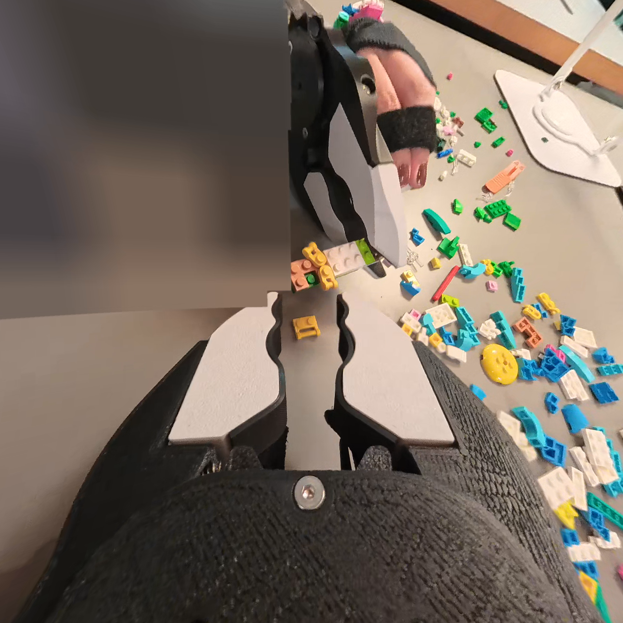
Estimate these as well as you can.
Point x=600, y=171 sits 37.9 cm from the camera.
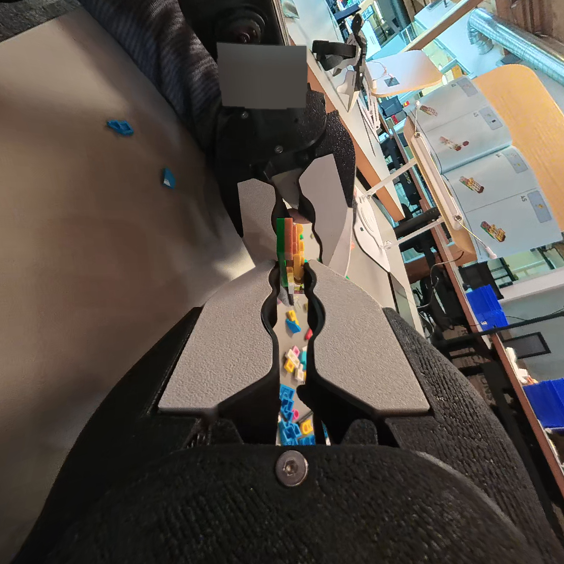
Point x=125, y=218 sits 17.2 cm from the camera.
